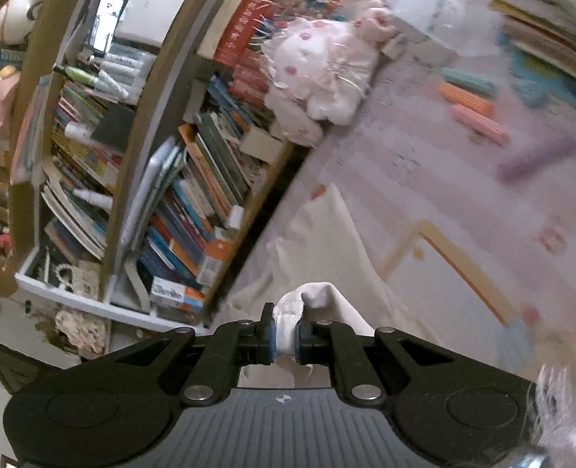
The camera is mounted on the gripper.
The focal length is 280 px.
The point at column 239, row 294 lies at a distance from the pink checked cloth at column 463, row 186 of about 48.4 cm.
The estimated depth of the point at column 248, row 128 from the camera is 54.7 cm.
Of the point at column 72, row 259 and the pink checked cloth at column 463, row 186, the one sitting further away is the point at column 72, row 259.
From where the picture was taken, the point at column 458, row 273 is about 20.5 cm away.
The point at column 363, row 236 lies at roughly 32.8 cm from the camera.
The point at column 127, row 131 sits 43.6 cm from the camera.
